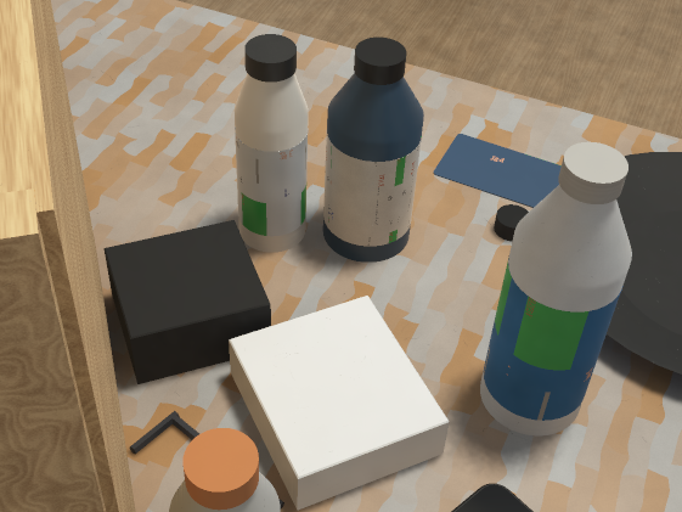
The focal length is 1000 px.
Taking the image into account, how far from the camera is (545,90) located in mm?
2187

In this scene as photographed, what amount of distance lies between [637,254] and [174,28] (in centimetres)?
42.8

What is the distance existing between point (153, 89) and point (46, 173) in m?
0.587

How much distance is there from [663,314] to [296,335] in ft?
0.779

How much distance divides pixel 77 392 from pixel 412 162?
1.304ft

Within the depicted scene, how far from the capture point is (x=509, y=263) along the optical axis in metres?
0.513

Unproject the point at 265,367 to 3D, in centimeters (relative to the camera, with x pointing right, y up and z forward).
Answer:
(-4.2, -6.2, 55.7)

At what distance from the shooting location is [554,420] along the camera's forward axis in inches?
22.12

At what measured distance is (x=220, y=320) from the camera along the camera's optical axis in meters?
0.571

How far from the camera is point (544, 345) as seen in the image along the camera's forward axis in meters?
0.517

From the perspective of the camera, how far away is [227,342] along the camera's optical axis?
1.924 ft

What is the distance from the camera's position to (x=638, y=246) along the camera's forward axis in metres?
0.678

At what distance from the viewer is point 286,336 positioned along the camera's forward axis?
0.574 m

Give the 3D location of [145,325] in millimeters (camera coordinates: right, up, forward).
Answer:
(-109, -39, 561)

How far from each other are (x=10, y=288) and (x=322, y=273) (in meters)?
0.446

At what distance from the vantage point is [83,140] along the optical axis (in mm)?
739

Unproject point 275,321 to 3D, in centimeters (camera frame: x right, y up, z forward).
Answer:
(-4.1, -4.1, 62.3)

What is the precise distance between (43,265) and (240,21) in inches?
26.88
